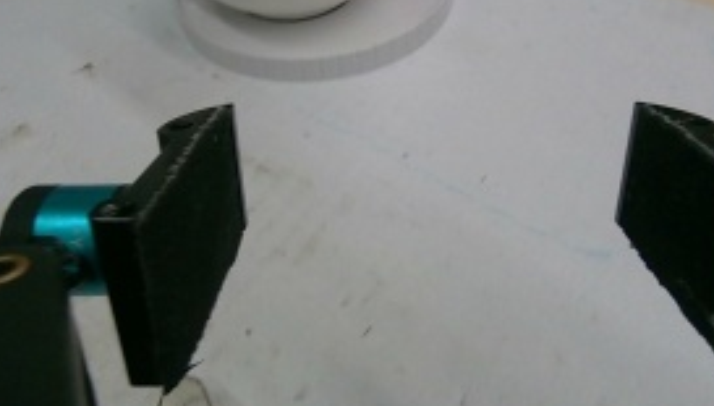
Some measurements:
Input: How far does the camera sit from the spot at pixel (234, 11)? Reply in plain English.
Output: In camera coordinates, the spot at pixel (234, 11) has a depth of 32.0 centimetres.
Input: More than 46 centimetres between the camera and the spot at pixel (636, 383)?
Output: No.
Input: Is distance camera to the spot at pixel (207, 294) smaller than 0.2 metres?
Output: Yes.
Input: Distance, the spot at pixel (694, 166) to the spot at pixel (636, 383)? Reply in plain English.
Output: A string stretched from the spot at pixel (694, 166) to the spot at pixel (636, 383) would measure 13.6 centimetres.
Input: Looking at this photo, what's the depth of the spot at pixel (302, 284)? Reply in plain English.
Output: The distance from the camera to the spot at pixel (302, 284) is 22.8 centimetres.
